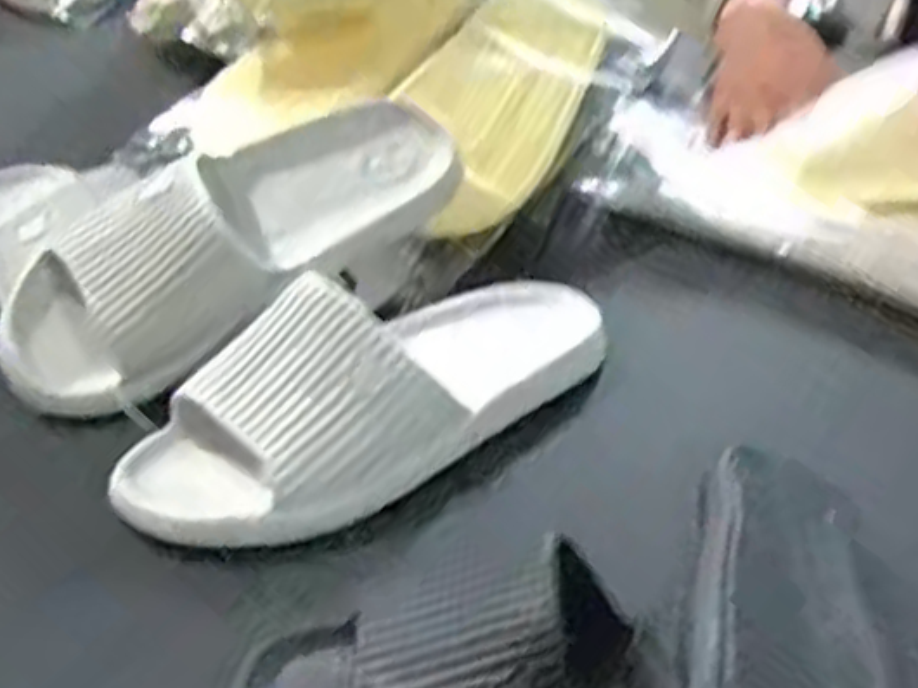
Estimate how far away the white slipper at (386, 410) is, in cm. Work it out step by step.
Edges: (137, 533), (531, 280)
True span across the line of sight ≈ 23.6 cm
Span in the image = √((531 − 137)² + (533 − 280)²) = 468 px
Focal length ≈ 1160 px
Depth = focal length × true span ÷ span in the image = 1160 × 23.6 ÷ 468 = 58.5 cm
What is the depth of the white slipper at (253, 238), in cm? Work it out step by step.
Edges: (6, 384), (425, 116)
True span across the line of sight ≈ 27.5 cm
Span in the image = √((425 − 6)² + (384 − 116)²) = 497 px
Depth = focal length × true span ÷ span in the image = 1160 × 27.5 ÷ 497 = 64.2 cm
